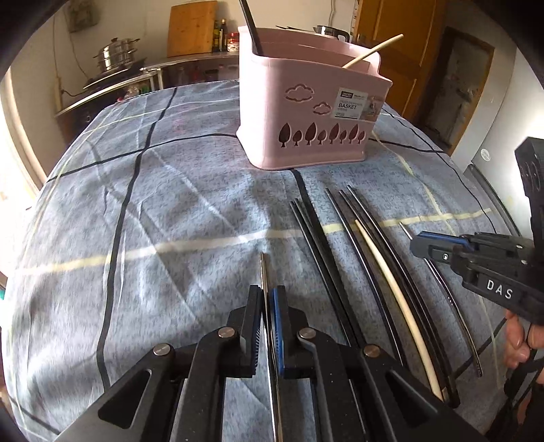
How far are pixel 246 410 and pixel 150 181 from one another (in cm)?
20.2

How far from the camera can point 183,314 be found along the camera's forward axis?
0.369ft

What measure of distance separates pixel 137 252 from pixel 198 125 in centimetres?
19.3

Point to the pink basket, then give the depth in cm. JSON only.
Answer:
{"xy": [306, 112], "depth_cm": 16.0}

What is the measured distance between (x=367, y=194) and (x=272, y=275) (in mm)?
129

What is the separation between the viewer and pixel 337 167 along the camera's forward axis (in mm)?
205

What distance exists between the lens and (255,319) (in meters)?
0.089

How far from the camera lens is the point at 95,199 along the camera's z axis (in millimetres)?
158

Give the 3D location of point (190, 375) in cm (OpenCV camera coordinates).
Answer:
(-2.6, 4.5, 5.3)

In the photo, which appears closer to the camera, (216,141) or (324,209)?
(324,209)

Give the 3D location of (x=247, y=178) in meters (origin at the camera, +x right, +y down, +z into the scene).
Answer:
(-0.019, -0.052, 0.178)

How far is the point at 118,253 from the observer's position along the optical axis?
5.10 inches

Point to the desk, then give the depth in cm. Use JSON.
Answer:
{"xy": [170, 204], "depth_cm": 15.9}

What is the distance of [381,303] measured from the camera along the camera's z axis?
0.125 meters

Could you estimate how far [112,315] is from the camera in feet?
0.342

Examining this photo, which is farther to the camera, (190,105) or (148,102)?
(148,102)

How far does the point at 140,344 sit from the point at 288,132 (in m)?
0.204

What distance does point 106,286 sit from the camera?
115 mm

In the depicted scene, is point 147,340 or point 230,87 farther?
point 230,87

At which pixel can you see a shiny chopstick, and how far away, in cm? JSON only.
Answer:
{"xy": [262, 272], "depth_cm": 13.3}
